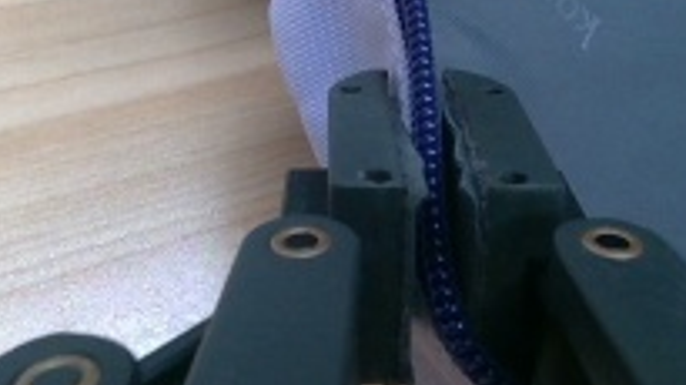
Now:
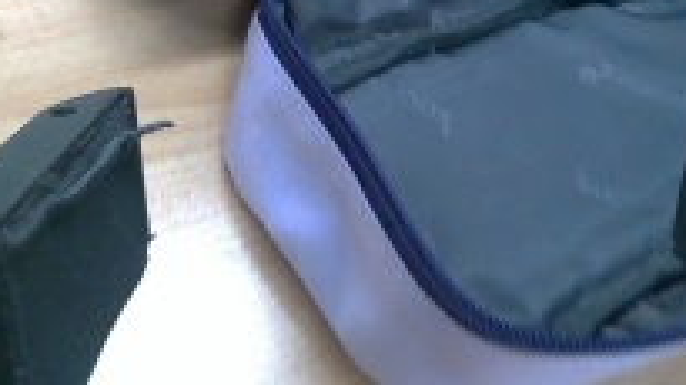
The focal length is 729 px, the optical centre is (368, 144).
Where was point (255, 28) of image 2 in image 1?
moved
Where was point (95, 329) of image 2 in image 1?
on the gripper
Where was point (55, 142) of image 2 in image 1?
on the gripper
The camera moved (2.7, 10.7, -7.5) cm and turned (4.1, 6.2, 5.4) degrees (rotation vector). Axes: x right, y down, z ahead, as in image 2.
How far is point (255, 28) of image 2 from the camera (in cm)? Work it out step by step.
Same point in image 1: it moved, so can't triangulate
Depth: about 17.7 cm
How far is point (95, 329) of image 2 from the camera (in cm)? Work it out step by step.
Same point in image 1: it moves with the camera, so can't triangulate
Depth: about 9.1 cm
